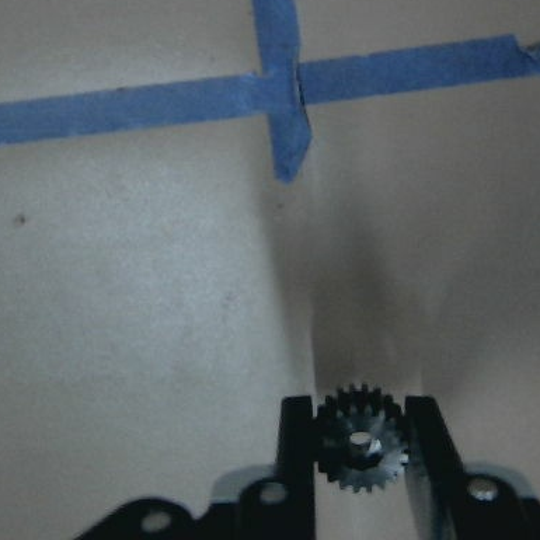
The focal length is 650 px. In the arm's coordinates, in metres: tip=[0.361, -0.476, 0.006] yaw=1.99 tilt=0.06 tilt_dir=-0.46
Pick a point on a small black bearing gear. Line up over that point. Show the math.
Small black bearing gear: at (361, 441)
Going straight down, the gripper lands at: (358, 438)
Error right in the image ~ 0.000 m
Error up in the image ~ 0.008 m
Image right, in the arm's axes = (cos(yaw), sin(yaw)) = (cos(1.99), sin(1.99)) = (-0.407, 0.913)
Image up, in the arm's axes = (-sin(yaw), cos(yaw)) = (-0.913, -0.407)
Move = error right * image right + error up * image up = 0.000 * (-0.407, 0.913) + 0.008 * (-0.913, -0.407) = (-0.007, -0.003) m
New position = tip + move = (0.361, -0.476) + (-0.007, -0.003) = (0.354, -0.479) m
Distance to move = sqrt((-0.007)**2 + (-0.003)**2) = 0.008 m
Lined up to begin with (within 0.02 m)? 0.008 < 0.02, so yes
